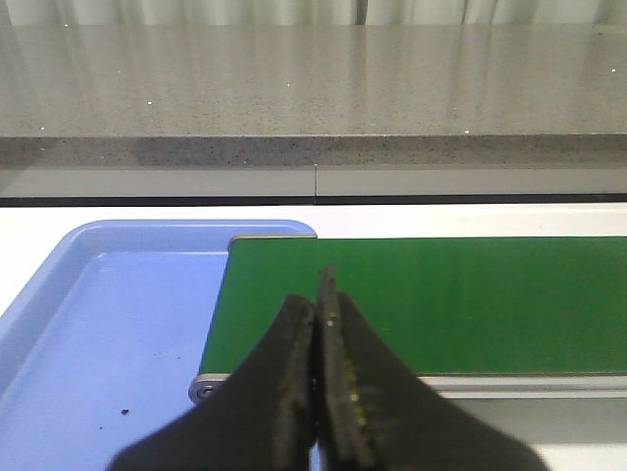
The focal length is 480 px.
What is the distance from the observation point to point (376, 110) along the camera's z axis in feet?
2.052

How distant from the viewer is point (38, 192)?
0.608 meters

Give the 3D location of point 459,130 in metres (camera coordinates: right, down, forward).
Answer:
(0.172, -0.125, 0.569)

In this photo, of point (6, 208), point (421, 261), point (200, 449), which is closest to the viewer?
point (200, 449)

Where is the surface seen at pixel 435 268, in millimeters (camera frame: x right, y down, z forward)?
(100, 27, 398)

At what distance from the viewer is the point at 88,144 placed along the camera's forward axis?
56.6 centimetres

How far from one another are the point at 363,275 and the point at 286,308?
0.291m

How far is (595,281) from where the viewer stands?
15.01 inches

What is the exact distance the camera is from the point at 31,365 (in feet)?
1.321

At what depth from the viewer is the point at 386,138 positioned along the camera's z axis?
0.561 meters

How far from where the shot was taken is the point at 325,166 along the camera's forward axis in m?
0.586

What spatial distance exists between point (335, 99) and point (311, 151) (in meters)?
0.131

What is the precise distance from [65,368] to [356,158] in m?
0.367

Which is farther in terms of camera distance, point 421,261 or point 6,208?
point 6,208

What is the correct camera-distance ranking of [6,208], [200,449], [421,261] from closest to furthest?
[200,449], [421,261], [6,208]

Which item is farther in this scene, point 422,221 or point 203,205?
point 203,205

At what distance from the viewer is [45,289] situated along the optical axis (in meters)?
0.449

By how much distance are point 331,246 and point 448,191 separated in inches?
9.69

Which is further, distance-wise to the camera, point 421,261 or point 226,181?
point 226,181

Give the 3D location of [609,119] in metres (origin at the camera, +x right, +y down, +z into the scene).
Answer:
(0.356, -0.140, 0.581)

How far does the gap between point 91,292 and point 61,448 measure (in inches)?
6.62

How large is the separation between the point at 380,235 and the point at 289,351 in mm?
469

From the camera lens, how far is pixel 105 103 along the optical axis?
65.1 cm
